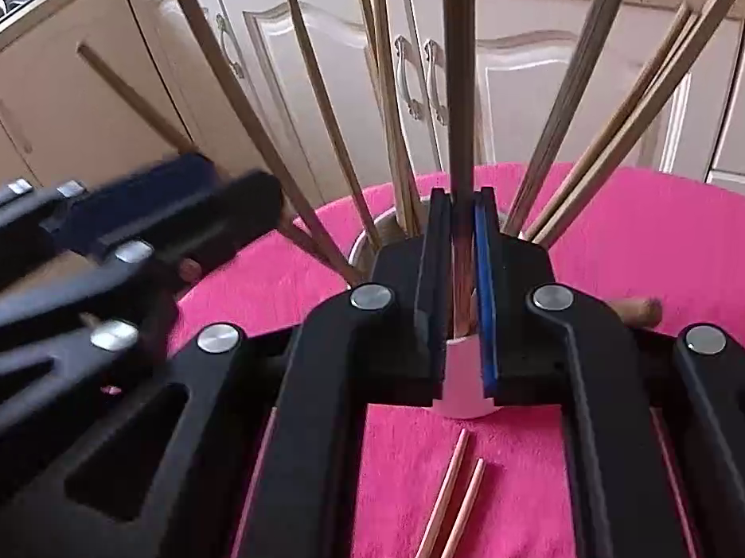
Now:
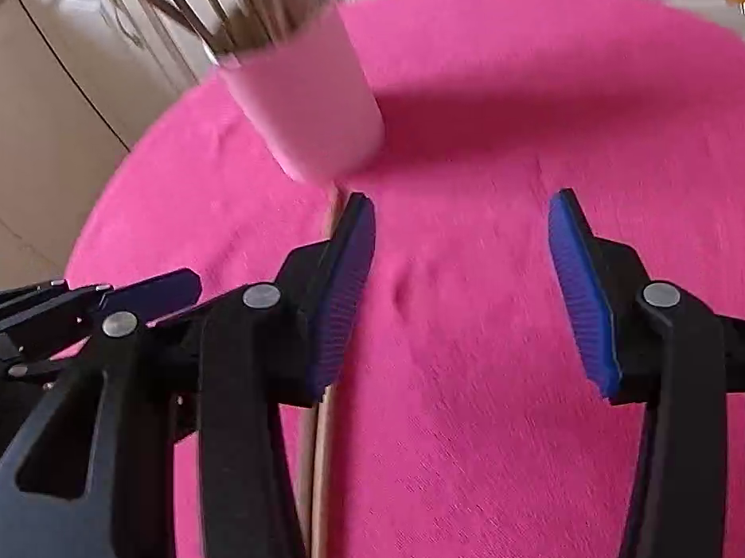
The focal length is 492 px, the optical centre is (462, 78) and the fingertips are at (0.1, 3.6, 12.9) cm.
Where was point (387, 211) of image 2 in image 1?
[516, 473]
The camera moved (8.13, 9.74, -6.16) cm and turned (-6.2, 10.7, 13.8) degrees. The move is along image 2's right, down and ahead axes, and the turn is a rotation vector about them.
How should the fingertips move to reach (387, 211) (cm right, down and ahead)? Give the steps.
In image 1: (516, 473)
Lens distortion: too large to triangulate
Depth ≈ 28.2 cm
Right of the camera ≈ -4.5 cm
Down from the camera ≈ 7.9 cm
From the fingertips = (right, down, depth) - fingertips = (-4.5, 7.9, 28.2) - (0.1, 3.6, 12.9) = (-4.6, 4.3, 15.3) cm
Between the fingers? no
